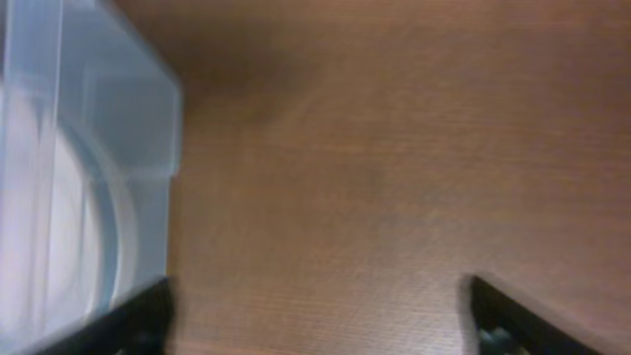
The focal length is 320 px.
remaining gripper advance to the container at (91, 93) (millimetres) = 169
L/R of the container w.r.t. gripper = left
